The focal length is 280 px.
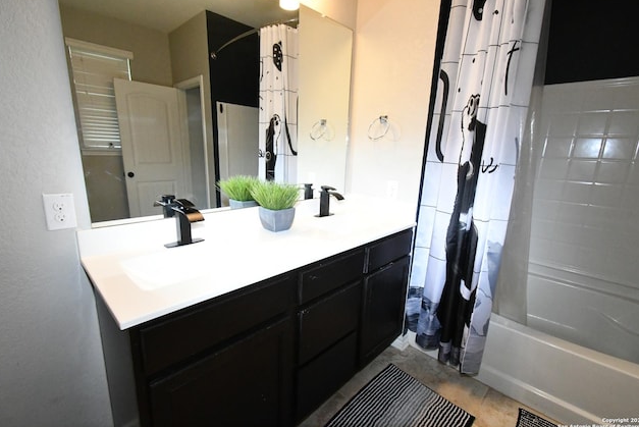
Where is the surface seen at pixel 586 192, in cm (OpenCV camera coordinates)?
(179, -14, 186)

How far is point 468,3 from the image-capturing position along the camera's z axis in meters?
1.34

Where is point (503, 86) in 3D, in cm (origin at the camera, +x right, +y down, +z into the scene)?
(85, -59, 127)

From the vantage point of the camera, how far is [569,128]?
186 cm

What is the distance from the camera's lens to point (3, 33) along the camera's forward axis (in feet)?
2.56

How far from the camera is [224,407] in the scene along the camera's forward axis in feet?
3.02

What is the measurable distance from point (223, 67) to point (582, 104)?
2.22 metres

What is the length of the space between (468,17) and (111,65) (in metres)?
1.59

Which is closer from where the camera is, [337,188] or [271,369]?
[271,369]

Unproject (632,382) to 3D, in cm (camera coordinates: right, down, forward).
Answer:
(137, 74, 122)

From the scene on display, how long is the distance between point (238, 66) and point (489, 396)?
7.46 ft

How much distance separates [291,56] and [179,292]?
4.75 ft

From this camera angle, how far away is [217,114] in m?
1.35

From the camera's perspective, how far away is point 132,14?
1.07 metres

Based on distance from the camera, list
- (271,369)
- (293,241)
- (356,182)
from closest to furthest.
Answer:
(271,369) → (293,241) → (356,182)

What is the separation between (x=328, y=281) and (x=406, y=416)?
2.98ft

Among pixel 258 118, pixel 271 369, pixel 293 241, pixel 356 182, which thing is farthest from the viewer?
pixel 356 182

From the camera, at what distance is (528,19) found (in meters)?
1.24

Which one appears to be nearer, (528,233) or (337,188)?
(528,233)

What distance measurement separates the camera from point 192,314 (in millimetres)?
776

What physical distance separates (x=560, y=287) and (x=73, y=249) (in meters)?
2.80

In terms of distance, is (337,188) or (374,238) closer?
(374,238)

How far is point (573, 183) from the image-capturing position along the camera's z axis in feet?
6.23
